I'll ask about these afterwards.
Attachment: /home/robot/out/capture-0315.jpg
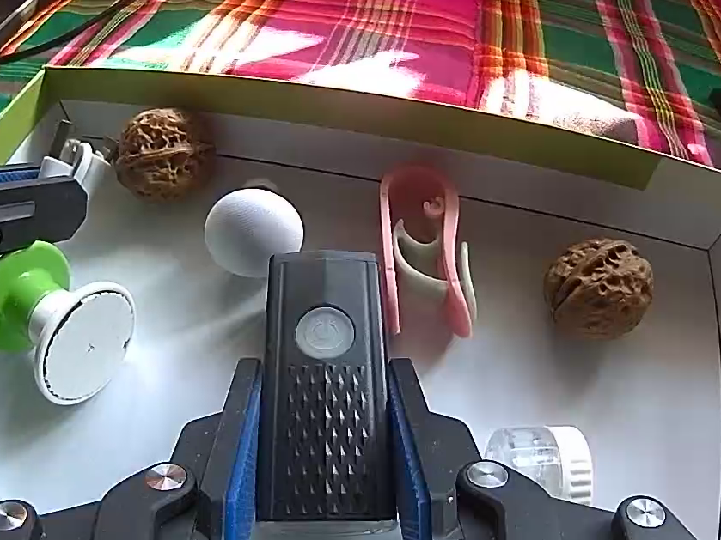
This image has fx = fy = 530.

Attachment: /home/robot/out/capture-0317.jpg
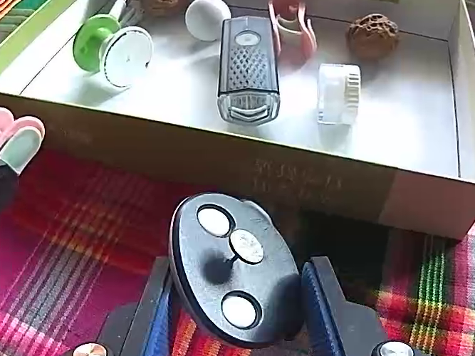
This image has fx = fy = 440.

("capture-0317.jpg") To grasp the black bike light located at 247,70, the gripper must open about 1.0 inches.
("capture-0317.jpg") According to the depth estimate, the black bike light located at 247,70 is 7.7 inches from the camera.
